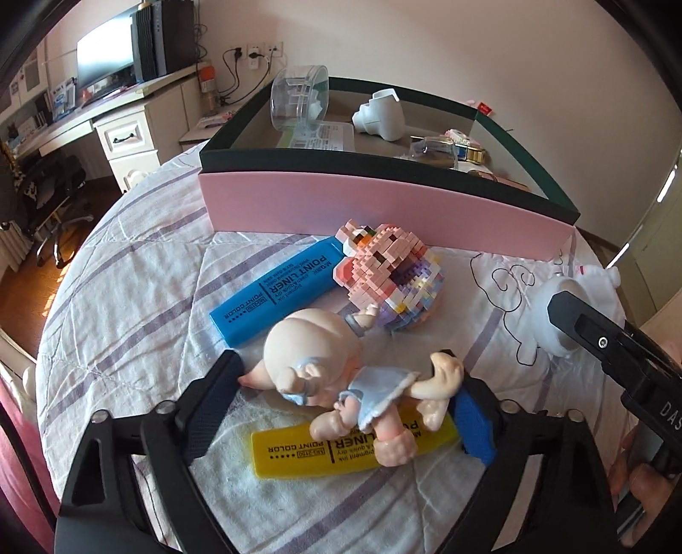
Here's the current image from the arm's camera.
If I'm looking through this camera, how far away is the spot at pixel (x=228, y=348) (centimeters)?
About 11.3 centimeters

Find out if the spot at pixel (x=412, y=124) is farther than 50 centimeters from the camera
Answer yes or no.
No

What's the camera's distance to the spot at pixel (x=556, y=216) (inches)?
About 5.4 inches

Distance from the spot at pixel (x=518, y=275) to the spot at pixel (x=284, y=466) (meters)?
About 0.189 meters

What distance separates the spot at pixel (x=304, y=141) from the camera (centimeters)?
About 16.9 centimeters

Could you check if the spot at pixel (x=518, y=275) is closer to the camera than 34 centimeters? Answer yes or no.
Yes

